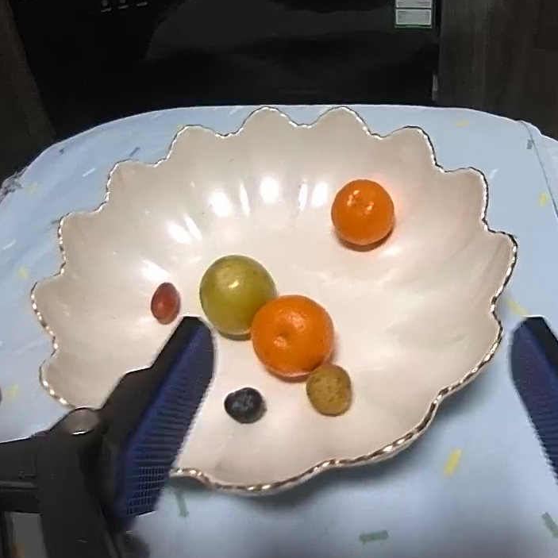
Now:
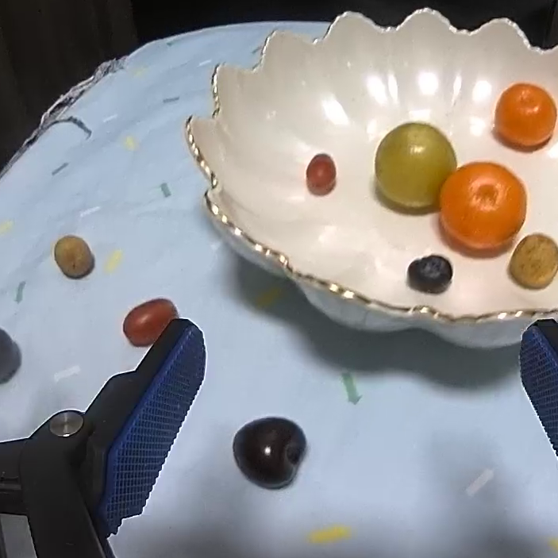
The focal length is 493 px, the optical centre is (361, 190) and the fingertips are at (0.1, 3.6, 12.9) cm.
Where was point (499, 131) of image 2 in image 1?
[337, 232]
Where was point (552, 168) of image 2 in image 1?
[385, 269]
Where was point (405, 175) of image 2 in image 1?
[224, 309]
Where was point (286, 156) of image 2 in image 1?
[133, 290]
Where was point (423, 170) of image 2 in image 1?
[239, 303]
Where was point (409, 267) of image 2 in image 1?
[225, 401]
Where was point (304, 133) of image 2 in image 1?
[152, 260]
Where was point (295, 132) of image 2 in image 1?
[142, 261]
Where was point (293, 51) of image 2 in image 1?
[135, 181]
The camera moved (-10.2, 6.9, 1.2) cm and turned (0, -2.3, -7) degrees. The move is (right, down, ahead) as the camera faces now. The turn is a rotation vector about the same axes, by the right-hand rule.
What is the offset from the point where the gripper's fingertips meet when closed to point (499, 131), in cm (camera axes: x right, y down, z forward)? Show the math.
Match in image 1: (337, 232)
Lens distortion: small
Without the rotation = (337, 232) rotated by (0, 2.3, 7) degrees = (352, 230)
Disparity in x = 352 - 499 = -147 px
Pixels from centre = 352 - 361 = -9 px
Depth = (focal length * move right - pixels from centre * move ahead) / disparity = (493 * (-10.2) - (-9) * 1.2) / (-147) = (-5028.6 - (-10.8)) / (-147) = -5017.8 / (-147) = 34.1 cm
Right of the camera ~ 9.9 cm
Down from the camera ~ -4.2 cm
From the fingertips = (right, down, depth) - fingertips = (9.9, -4.2, 34.1) - (0.1, 3.6, 12.9) = (9.8, -7.8, 21.2) cm
Would the fingertips close on that exact spot? no
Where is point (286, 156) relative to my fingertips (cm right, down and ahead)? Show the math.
Match in image 1: (133, 290)
Lens distortion: too large to triangulate
Estimated depth ~ 30.5 cm
Right of the camera = (x - centre x) * depth / focal length = (286 - 361) * 30.5 / 493 = -4.6 cm
Down from the camera = (y - centre y) * depth / focal length = (156 - 190) * 30.5 / 493 = -2.1 cm
From the fingertips = (right, down, depth) - fingertips = (-4.6, -2.1, 30.5) - (0.1, 3.6, 12.9) = (-4.7, -5.7, 17.6) cm
Would the fingertips close on that exact spot? no
